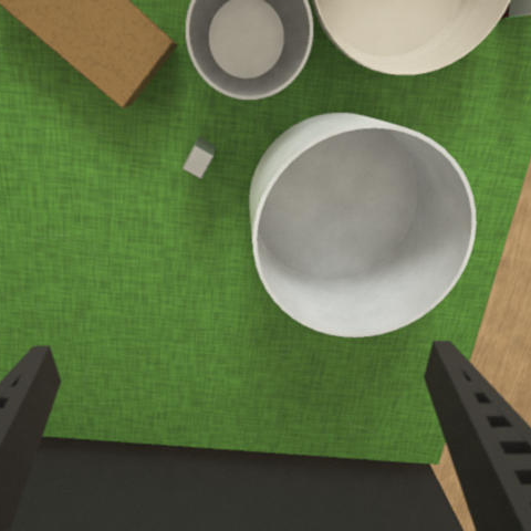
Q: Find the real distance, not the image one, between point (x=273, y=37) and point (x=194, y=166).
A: 107mm.
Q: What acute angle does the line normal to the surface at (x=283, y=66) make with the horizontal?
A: 13°.
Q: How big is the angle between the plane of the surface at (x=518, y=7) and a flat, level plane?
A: 90°.
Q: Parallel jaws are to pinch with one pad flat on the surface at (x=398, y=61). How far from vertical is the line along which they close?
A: 69°.
